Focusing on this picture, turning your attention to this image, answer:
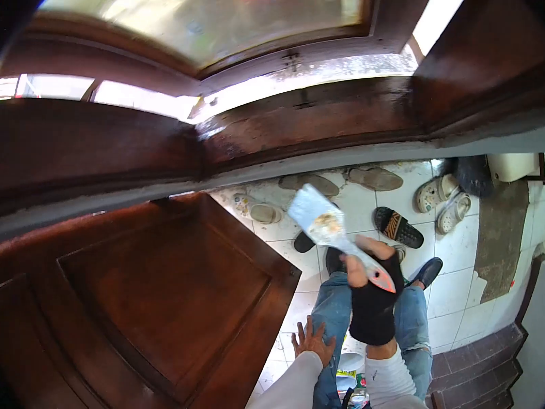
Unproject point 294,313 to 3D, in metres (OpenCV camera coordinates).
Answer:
(0.116, 0.606, 1.055)

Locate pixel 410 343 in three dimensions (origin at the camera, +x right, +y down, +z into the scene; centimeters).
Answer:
(44.0, 44.5, 45.3)

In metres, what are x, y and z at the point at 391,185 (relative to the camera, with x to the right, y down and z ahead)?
(0.508, -0.090, 0.798)

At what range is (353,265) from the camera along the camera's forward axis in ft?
0.821

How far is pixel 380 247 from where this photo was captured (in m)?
0.242

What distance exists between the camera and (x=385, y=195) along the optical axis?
2.759 ft

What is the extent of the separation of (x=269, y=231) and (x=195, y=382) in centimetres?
79.6

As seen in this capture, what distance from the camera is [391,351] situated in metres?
0.244

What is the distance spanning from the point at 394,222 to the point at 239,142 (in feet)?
2.474

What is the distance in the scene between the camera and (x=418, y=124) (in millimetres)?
240

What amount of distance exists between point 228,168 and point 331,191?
2.011ft

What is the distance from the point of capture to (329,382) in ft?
1.362

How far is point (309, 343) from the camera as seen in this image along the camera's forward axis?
49.3 cm

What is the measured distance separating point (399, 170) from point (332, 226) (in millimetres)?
732

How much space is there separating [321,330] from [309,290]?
1.621 ft

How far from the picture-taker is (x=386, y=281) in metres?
0.226

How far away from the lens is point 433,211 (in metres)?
0.774
